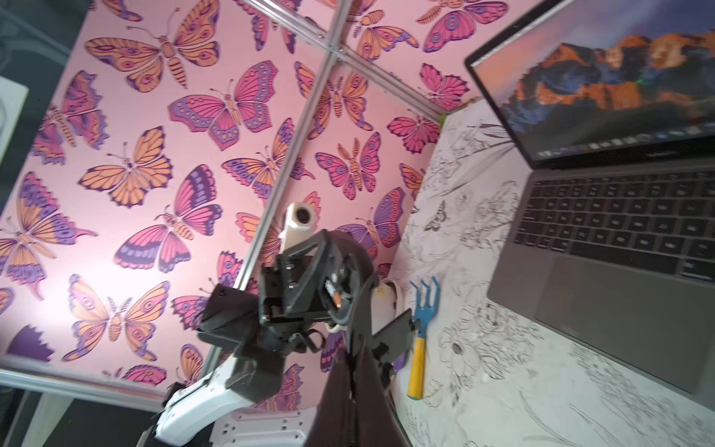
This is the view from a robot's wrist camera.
**What distance separates the spot at pixel [112, 323] from the camera in mm? Reply in plain English.**
It's about 657 millimetres away.

**What distance separates the spot at pixel [588, 24] from the camera in mm? Reply in plain English.**
It's about 242 millimetres away.

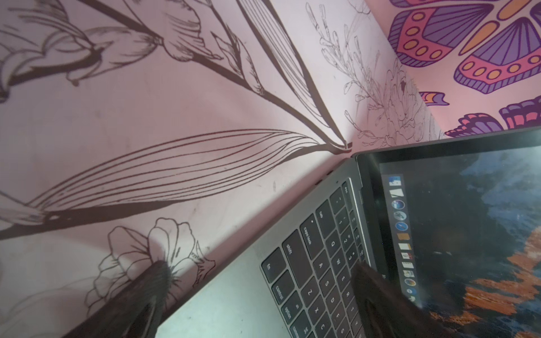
**What distance separates the spot at pixel [274, 209] from the camera in mm? Reply in plain English.**
It's about 134 millimetres away.

**What distance separates the spot at pixel [233, 306] from the camera in mm? Reply in plain English.**
It's about 109 millimetres away.

